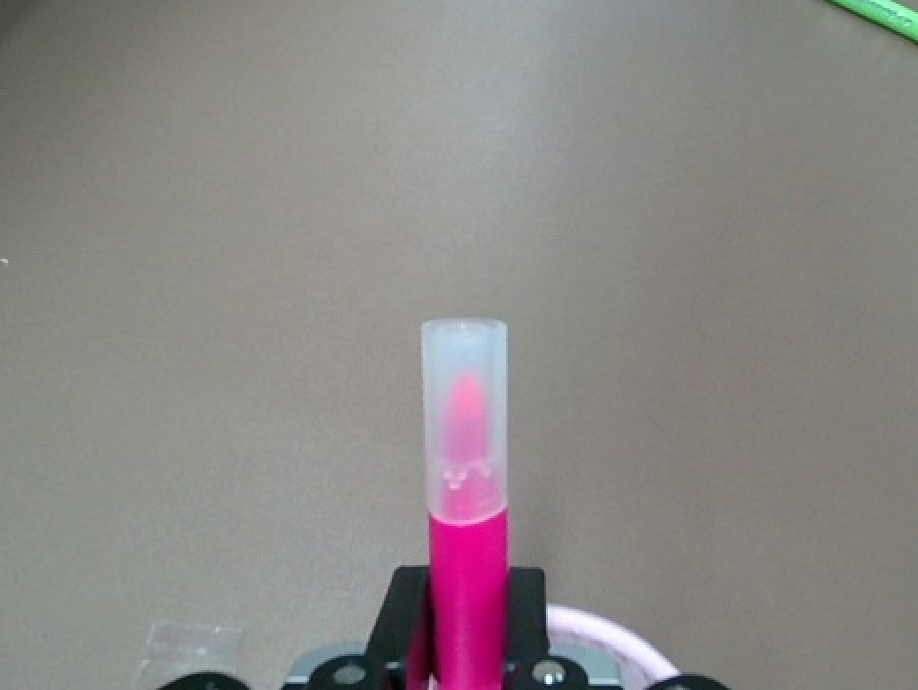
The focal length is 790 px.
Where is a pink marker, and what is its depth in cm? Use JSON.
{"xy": [462, 351], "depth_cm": 13.4}
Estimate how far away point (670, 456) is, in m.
0.312
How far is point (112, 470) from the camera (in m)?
0.284
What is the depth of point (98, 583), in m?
0.261
